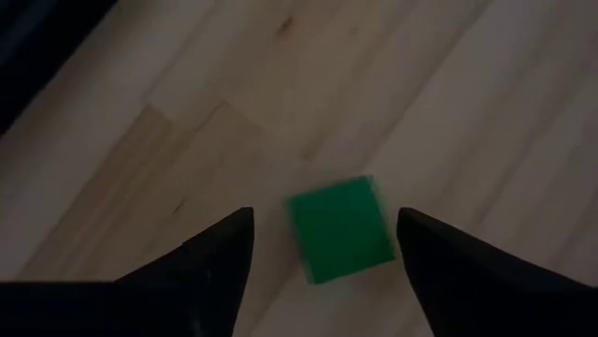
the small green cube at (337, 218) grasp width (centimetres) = 2.9
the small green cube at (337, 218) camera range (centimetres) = 9.8
